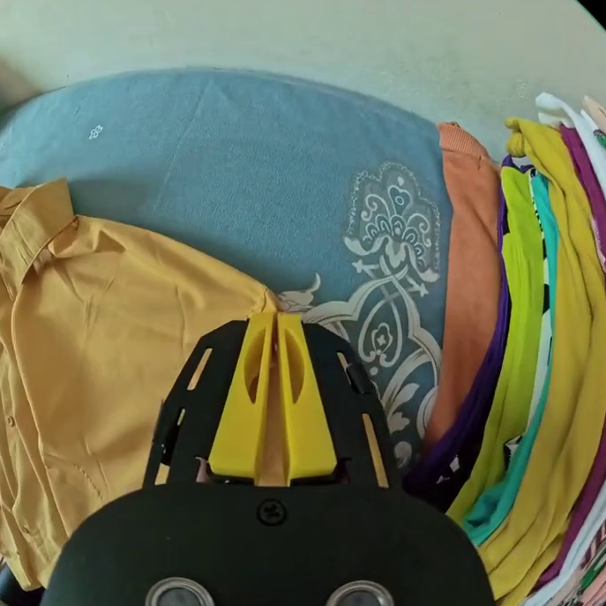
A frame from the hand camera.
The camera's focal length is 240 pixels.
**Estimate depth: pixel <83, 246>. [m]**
Around 0.178 metres.

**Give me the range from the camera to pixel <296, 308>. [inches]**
About 8.3 inches from the camera.

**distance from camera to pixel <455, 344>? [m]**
0.208 metres, roughly.

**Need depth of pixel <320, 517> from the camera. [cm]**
4.1 centimetres, roughly.

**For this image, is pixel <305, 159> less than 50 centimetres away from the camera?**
Yes.

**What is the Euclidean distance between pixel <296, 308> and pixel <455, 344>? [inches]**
approx 6.0 inches

